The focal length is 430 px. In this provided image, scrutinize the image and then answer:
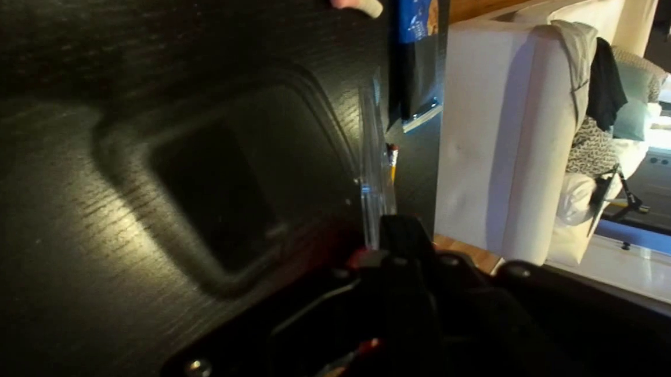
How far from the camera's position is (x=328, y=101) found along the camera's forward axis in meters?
0.286

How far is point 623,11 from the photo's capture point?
9.700ft

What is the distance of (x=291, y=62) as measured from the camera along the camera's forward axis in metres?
0.251

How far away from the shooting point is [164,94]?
0.193 meters

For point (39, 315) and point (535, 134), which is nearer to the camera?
point (39, 315)

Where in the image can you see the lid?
(374,160)

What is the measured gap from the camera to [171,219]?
0.213 m

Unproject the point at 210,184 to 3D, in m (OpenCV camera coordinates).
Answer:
(-0.067, -0.002, 0.227)

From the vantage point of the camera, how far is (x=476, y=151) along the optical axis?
1929 mm

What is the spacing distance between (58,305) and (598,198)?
231.0cm

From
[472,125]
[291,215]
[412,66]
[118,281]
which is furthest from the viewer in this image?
[472,125]

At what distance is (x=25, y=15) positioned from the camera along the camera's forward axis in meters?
0.145

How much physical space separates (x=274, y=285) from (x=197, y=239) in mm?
80

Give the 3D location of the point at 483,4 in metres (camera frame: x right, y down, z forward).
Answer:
(0.789, -0.985, 2.303)

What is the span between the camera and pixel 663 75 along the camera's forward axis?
3039 millimetres

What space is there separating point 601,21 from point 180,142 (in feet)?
9.473

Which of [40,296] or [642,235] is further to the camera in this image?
[642,235]

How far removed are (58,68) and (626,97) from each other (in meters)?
2.531
